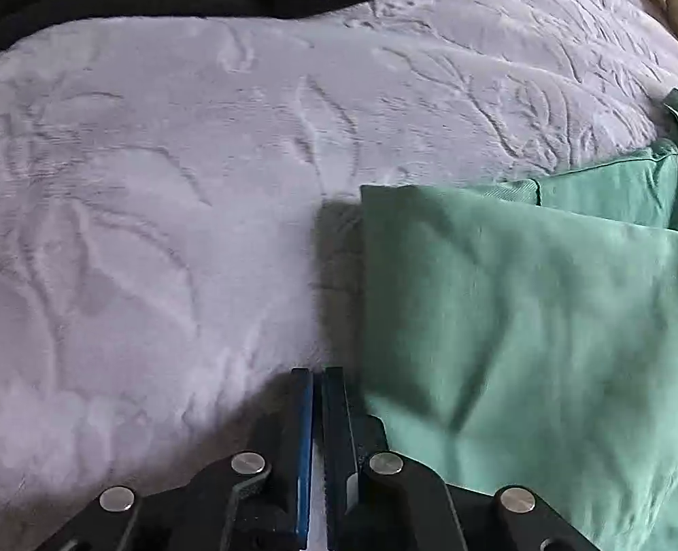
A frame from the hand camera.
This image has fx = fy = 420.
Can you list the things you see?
I can see a piece of folded fabric, a soft cover with a leaf-like pattern, a dark object along the top edge, and my own gripper.
I need to know if the spot at (238, 290) is closer than 65mm to the camera. True or false?
false
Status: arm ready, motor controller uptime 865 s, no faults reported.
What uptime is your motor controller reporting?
My motor controller is reporting an uptime of 865 s.
Compute the norm of the vector from the lilac bedspread near (92, 230) to the green shirt near (568, 325). Measure in millimeters. Number only.
143
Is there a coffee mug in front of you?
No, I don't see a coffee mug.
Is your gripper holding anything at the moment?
No, my gripper's jaws are closed together and don't appear to be holding anything.
